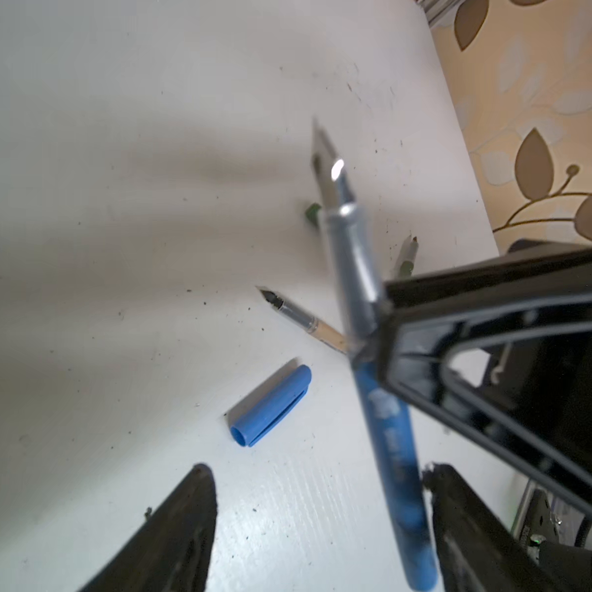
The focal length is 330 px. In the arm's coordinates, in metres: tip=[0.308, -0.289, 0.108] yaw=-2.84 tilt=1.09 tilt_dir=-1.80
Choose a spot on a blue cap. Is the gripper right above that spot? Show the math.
Blue cap: pixel (270, 407)
Going straight down, the gripper lands at: (323, 486)
Gap right in the picture ≈ 0.039 m, ignoring height (the point only appears left of the landing spot because of the viewpoint)
Gap up in the picture ≈ 0.029 m
Picture right, in the arm's axes = (cos(yaw), sin(yaw)) = (cos(-2.84), sin(-2.84)) = (-0.955, -0.297)
Picture up, in the arm's axes = (-sin(yaw), cos(yaw)) = (0.297, -0.955)
Move = gap right × picture right + gap up × picture up = 0.039 × (-0.955, -0.297) + 0.029 × (0.297, -0.955) = (-0.029, -0.039) m
New position = tip + move = (0.308, -0.289) + (-0.029, -0.039) = (0.279, -0.328) m
Length of the move = √((-0.029)² + (-0.039)²) = 0.049 m
Lined up (within 0.02 m)? 0.049 ≥ 0.02, so no
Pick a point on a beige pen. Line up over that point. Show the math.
Beige pen: pixel (314, 323)
Going straight down, the gripper lands at: (323, 486)
Gap right in the picture ≈ 0.071 m, ignoring height (the point only appears left of the landing spot because of the viewpoint)
Gap up in the picture ≈ 0.081 m
Picture right, in the arm's axes = (cos(yaw), sin(yaw)) = (cos(-2.84), sin(-2.84)) = (-0.955, -0.297)
Picture up, in the arm's axes = (-sin(yaw), cos(yaw)) = (0.297, -0.955)
Move = gap right × picture right + gap up × picture up = 0.071 × (-0.955, -0.297) + 0.081 × (0.297, -0.955) = (-0.044, -0.098) m
New position = tip + move = (0.308, -0.289) + (-0.044, -0.098) = (0.264, -0.387) m
Length of the move = √((-0.044)² + (-0.098)²) = 0.107 m
Lined up to begin with (within 0.02 m)? 0.107 ≥ 0.02, so no
